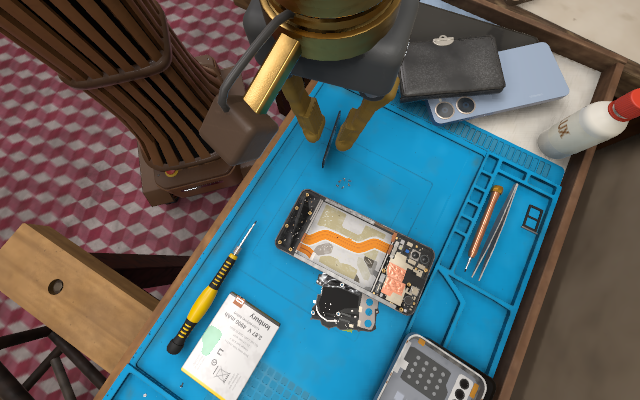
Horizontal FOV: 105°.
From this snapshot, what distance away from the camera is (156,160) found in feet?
2.821

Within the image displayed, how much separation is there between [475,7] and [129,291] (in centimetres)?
55.5

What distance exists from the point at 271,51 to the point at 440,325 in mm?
273

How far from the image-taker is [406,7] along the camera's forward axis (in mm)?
124

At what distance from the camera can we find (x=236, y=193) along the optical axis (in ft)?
0.925

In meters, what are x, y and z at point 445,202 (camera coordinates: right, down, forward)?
(0.139, 0.003, 0.275)

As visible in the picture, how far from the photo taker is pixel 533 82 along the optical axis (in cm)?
29.2

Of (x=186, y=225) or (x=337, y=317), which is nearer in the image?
(x=337, y=317)

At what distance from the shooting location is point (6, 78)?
1216 millimetres

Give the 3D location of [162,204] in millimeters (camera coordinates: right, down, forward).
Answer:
(-675, 19, 1060)

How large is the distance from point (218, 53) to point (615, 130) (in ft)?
4.752

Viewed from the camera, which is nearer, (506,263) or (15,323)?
(506,263)

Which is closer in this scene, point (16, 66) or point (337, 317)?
point (337, 317)

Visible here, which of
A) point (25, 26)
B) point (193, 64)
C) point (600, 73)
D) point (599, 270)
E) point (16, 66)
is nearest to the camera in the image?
point (600, 73)

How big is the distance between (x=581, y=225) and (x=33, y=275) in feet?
2.503

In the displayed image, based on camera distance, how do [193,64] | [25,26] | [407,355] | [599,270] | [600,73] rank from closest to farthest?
[407,355] < [600,73] < [599,270] < [25,26] < [193,64]

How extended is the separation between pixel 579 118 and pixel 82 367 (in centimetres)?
95.8

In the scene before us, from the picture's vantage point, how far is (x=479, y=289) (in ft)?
0.816

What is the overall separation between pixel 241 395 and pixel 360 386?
4.42 inches

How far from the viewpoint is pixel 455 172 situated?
0.283 m

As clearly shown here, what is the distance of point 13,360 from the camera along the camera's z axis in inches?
36.29

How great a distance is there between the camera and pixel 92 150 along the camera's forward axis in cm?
112.2

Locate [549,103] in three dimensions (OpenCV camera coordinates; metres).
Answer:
(0.284, -0.119, 0.306)
